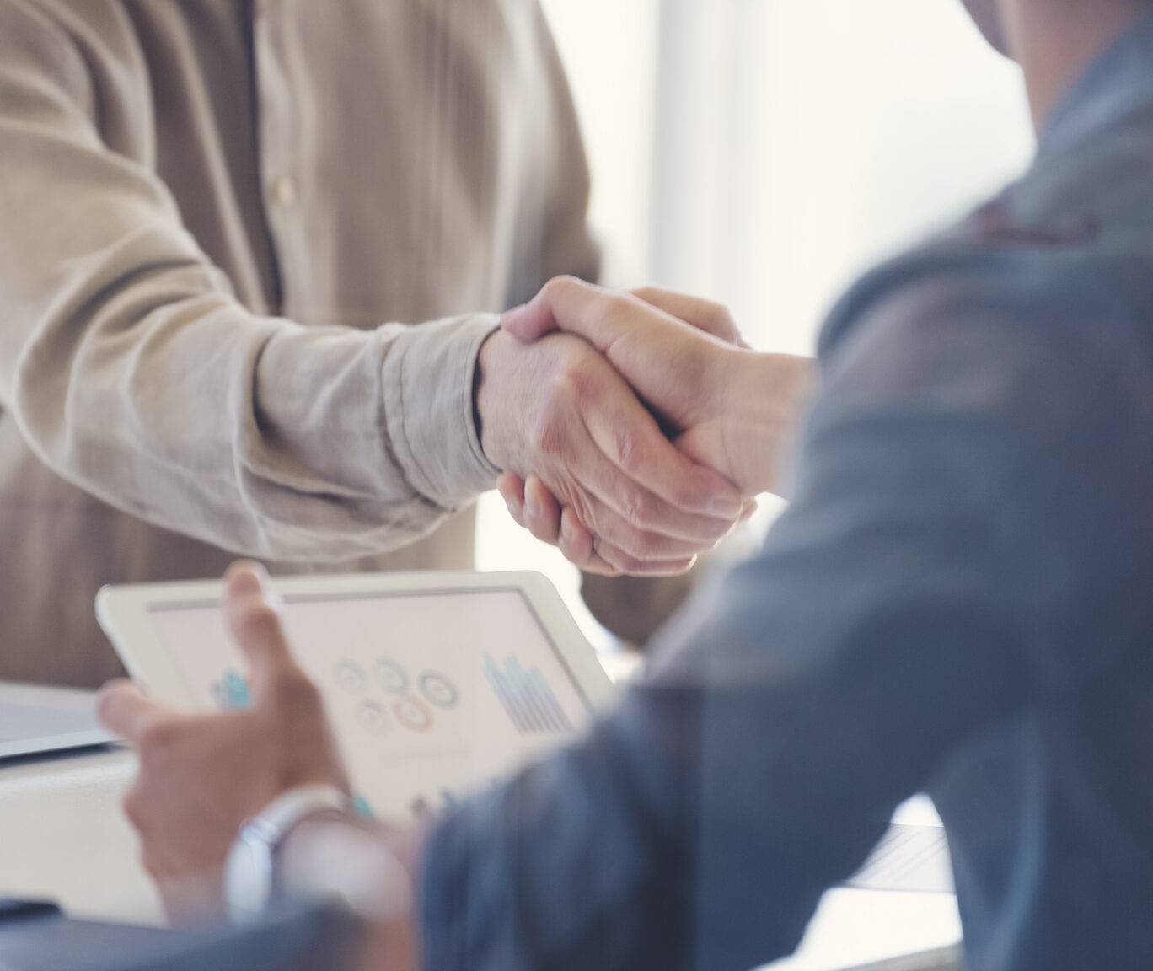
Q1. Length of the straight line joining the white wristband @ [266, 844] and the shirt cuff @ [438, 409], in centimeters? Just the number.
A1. 52.9

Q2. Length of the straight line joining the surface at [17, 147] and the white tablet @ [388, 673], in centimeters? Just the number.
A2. 48.2

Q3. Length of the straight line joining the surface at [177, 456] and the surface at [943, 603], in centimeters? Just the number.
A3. 64.3

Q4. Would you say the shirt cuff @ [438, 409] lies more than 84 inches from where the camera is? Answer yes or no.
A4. No.

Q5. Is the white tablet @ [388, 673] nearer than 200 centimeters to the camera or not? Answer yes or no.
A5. Yes.

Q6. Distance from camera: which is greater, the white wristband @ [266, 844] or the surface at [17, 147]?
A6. surface at [17, 147]

